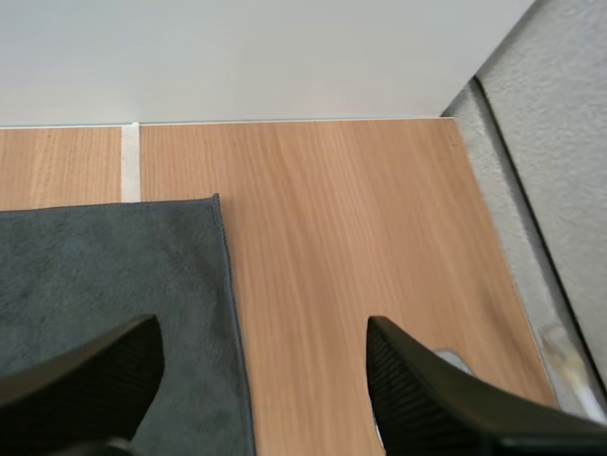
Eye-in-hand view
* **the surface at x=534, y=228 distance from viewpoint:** 10.8 inches
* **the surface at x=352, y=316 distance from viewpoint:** 9.8 inches
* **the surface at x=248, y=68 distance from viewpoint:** 9.3 inches
